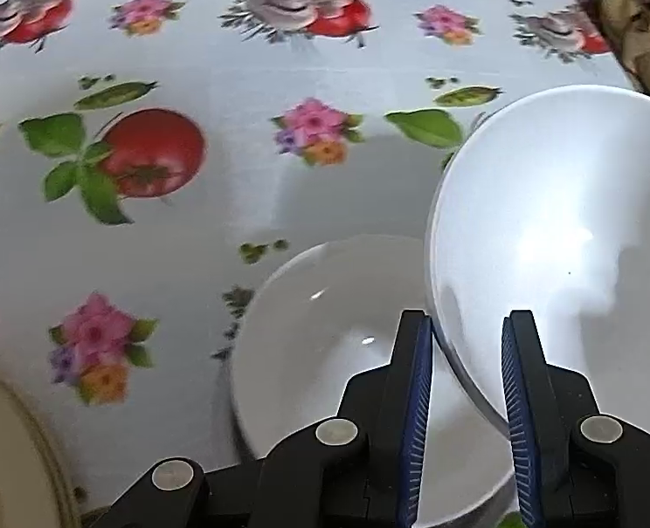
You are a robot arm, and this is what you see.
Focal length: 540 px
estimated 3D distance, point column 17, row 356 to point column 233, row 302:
122 mm
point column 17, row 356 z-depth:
241 mm
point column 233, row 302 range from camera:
270 mm
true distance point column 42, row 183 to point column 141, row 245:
80 mm
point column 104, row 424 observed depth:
233 mm
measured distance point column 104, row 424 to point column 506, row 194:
205 mm
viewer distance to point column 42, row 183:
288 mm
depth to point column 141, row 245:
278 mm
